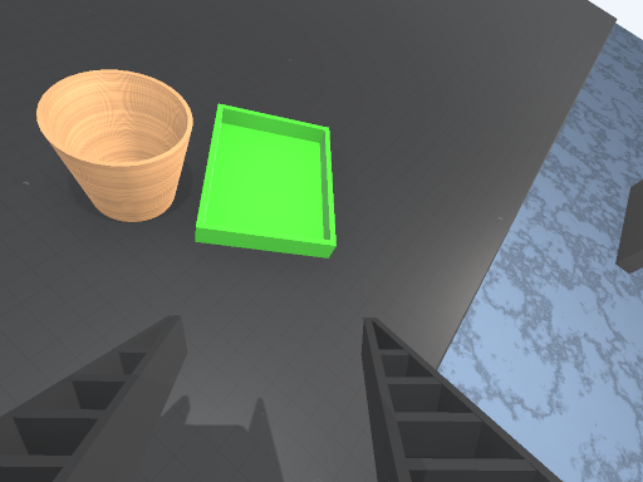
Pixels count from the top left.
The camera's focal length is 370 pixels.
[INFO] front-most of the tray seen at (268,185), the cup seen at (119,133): cup
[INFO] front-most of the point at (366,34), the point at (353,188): point at (353,188)
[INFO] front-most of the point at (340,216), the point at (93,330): point at (93,330)
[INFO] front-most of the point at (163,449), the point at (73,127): point at (163,449)
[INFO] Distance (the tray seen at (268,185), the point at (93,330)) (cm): 17.3
